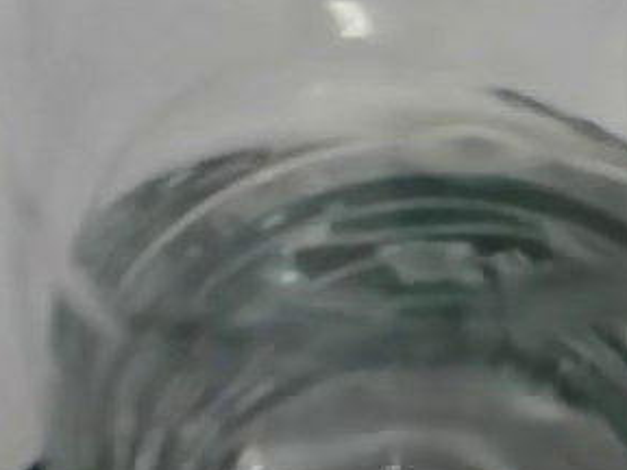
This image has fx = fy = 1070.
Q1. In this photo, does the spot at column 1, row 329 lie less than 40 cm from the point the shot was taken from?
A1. yep

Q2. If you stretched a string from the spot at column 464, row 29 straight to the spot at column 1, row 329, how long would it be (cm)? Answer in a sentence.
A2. The distance from the spot at column 464, row 29 to the spot at column 1, row 329 is 18.3 cm.

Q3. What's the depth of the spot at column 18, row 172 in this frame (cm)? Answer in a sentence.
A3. The distance between the lens and the spot at column 18, row 172 is 27.9 cm.

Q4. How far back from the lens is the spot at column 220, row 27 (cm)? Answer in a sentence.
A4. The depth of the spot at column 220, row 27 is 34.4 cm.

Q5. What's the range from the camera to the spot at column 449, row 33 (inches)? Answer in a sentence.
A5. Measured from the camera, the spot at column 449, row 33 is 13.5 in away.

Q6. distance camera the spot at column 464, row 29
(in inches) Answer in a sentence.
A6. The camera sees the spot at column 464, row 29 at a depth of 13.6 in.

